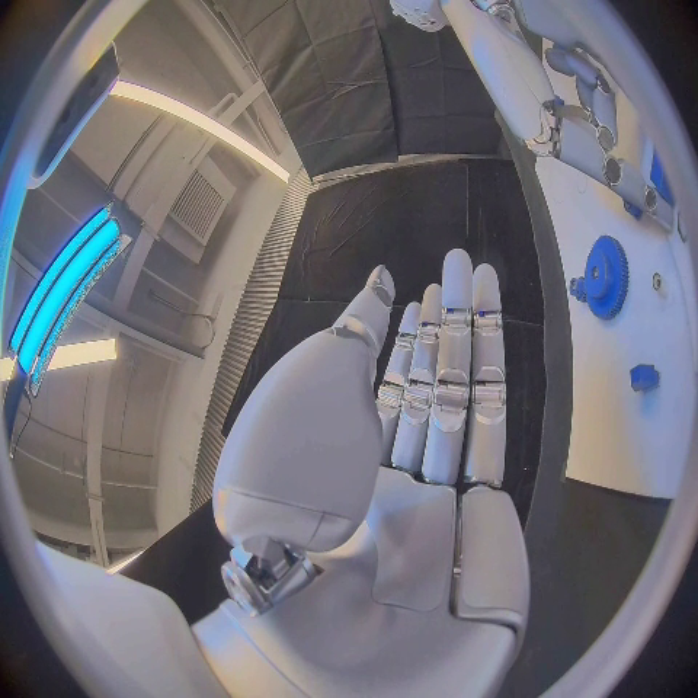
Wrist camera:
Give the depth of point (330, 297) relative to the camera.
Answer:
Roughly 95.5 cm from the viewpoint.
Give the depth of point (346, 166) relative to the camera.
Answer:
Roughly 108.9 cm from the viewpoint.
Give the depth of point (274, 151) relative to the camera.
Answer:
Roughly 176.1 cm from the viewpoint.
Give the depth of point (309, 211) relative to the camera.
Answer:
Roughly 122.4 cm from the viewpoint.
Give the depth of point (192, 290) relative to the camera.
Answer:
Roughly 164.4 cm from the viewpoint.
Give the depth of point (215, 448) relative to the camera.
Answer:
Roughly 116.6 cm from the viewpoint.
